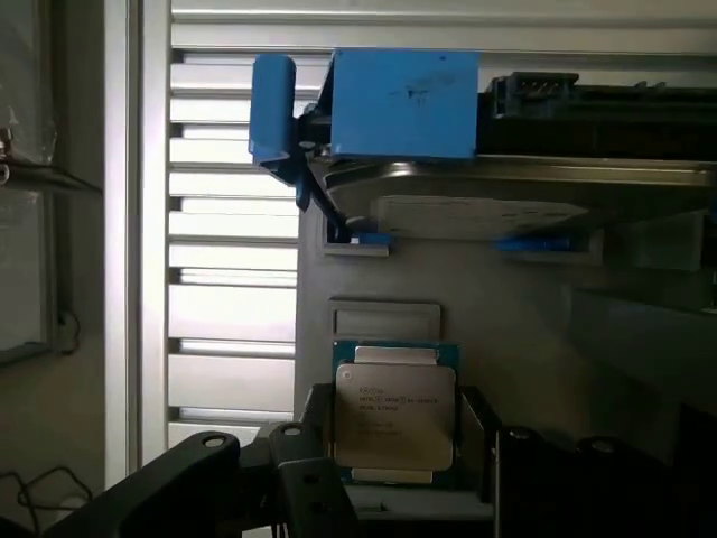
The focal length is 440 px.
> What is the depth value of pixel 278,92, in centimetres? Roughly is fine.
Somewhere near 7 centimetres.
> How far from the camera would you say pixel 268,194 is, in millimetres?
Around 242 millimetres.
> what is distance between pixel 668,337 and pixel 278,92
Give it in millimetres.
It's about 150 millimetres.
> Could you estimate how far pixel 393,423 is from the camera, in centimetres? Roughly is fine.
It's roughly 14 centimetres from the lens.
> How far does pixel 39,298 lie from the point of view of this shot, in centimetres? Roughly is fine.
Pixel 39,298 sits about 102 centimetres away.
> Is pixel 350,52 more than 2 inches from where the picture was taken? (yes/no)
yes
